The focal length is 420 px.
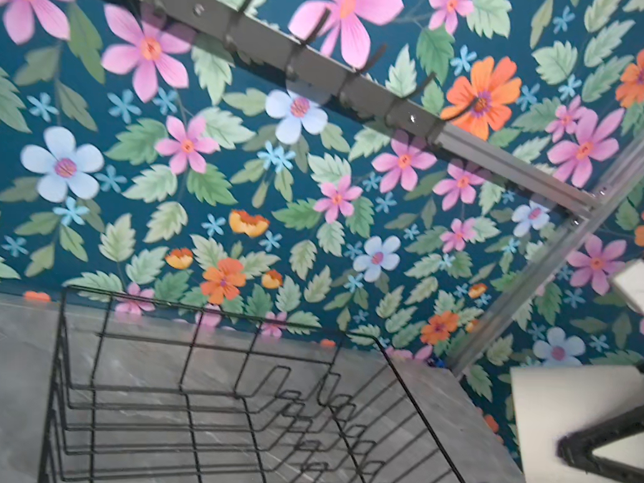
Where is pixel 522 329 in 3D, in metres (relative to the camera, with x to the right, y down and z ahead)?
(0.397, 0.172, 0.907)

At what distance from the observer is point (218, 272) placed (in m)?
0.634

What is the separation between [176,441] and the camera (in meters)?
0.459

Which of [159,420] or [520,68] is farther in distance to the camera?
[520,68]

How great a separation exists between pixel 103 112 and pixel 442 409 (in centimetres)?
72.9

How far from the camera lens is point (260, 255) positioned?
2.131ft

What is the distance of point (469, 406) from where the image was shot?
86.7cm

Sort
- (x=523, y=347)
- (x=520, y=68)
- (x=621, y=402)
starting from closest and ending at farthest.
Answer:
(x=621, y=402), (x=520, y=68), (x=523, y=347)

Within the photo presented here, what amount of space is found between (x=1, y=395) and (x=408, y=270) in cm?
64.0

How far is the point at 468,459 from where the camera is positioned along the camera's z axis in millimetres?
728

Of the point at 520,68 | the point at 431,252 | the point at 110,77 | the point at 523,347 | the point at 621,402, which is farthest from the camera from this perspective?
the point at 523,347

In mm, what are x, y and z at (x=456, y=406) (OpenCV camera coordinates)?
(254, 304, 840)

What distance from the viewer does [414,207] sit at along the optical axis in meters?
0.716

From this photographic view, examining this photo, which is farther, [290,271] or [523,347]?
[523,347]

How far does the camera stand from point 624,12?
0.649m

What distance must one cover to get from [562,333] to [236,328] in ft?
2.012

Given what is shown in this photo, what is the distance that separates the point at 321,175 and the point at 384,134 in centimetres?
10.4

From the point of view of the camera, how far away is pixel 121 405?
454mm

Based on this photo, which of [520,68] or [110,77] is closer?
[110,77]

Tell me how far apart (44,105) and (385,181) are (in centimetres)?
46.5

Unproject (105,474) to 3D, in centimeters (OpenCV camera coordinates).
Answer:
(-22.3, 22.4, 38.7)

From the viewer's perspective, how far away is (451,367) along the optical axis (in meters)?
0.984

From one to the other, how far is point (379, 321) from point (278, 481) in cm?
39.9
